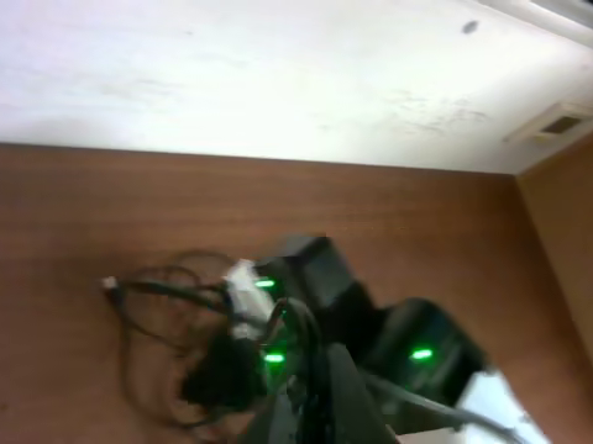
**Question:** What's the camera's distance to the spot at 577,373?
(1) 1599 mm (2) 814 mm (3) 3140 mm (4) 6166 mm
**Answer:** (2) 814 mm

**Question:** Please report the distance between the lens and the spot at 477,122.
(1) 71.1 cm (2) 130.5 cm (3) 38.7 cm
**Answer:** (1) 71.1 cm

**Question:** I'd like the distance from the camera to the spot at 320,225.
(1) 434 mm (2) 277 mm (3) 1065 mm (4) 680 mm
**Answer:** (4) 680 mm

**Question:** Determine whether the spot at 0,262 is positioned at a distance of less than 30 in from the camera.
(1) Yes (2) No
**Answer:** (1) Yes

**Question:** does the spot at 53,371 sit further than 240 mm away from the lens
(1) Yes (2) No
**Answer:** (1) Yes

